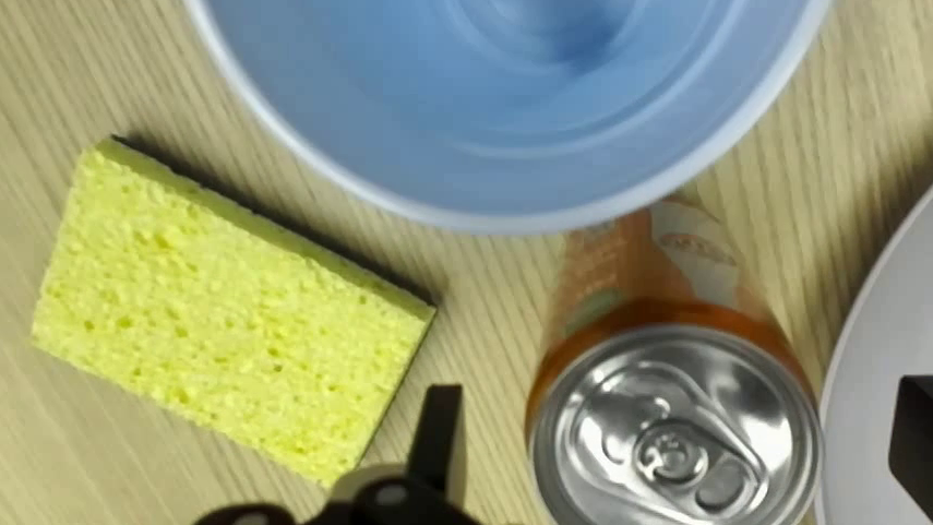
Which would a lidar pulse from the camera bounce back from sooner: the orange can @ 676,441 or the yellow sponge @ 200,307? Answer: The orange can
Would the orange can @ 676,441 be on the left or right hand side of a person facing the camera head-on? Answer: Left
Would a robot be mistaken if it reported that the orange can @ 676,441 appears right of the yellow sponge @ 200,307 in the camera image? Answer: No
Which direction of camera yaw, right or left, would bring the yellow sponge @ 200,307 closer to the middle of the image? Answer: Left
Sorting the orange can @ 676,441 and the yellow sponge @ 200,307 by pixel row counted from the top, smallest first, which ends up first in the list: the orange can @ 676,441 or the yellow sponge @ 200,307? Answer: The yellow sponge
